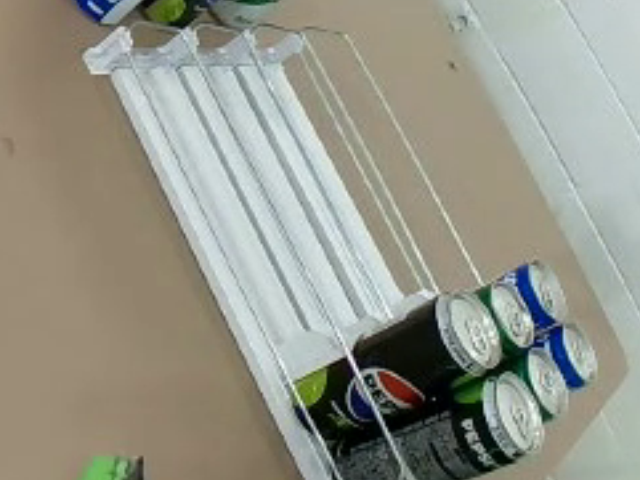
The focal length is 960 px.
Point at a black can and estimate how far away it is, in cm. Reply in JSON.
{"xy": [442, 343], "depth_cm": 55.6}
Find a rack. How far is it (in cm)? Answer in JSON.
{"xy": [290, 253], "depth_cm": 72.2}
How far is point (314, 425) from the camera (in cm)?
62.1
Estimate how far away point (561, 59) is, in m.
2.07
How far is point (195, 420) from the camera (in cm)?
57.6
